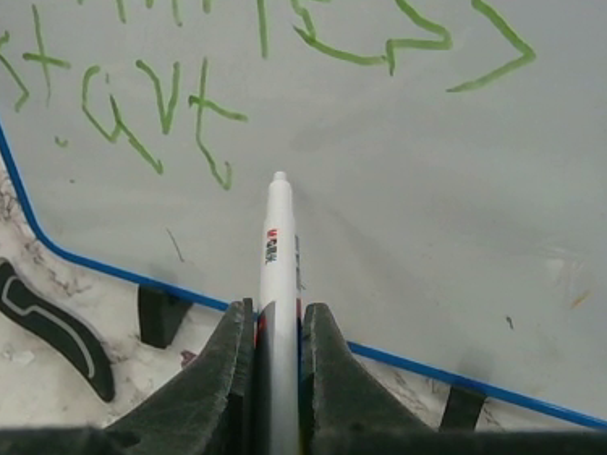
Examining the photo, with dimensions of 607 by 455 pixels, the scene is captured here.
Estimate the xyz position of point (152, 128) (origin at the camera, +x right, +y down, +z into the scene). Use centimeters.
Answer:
(-5.6, -3.7, 23.9)

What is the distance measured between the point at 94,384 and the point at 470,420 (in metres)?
0.17

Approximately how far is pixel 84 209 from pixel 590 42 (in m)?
0.21

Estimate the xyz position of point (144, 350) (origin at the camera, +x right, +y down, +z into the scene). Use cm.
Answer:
(-7.6, 5.9, 30.6)

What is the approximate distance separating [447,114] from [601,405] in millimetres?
127

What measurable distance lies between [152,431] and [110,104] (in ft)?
0.61

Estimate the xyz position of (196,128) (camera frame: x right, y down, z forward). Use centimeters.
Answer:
(-3.8, -3.6, 23.1)

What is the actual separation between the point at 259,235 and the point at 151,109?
0.206 ft

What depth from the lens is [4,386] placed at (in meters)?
0.31

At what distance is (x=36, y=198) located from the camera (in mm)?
294

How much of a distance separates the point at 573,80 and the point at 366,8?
59mm

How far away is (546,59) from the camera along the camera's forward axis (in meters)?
0.17

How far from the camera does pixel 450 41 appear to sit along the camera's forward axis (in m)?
0.17

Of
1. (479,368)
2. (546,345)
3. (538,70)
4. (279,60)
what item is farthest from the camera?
(479,368)

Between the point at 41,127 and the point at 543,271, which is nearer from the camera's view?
the point at 543,271

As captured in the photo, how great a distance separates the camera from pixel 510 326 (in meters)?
0.23

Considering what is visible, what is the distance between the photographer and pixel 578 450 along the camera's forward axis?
33 millimetres

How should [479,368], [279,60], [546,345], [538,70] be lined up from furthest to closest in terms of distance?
[479,368] > [546,345] > [279,60] > [538,70]

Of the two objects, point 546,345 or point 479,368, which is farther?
point 479,368

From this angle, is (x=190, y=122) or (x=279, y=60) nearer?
(x=279, y=60)

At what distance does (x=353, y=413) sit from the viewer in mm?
85

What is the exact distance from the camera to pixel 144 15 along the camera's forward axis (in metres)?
0.21

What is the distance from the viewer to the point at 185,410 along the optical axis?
0.283 ft
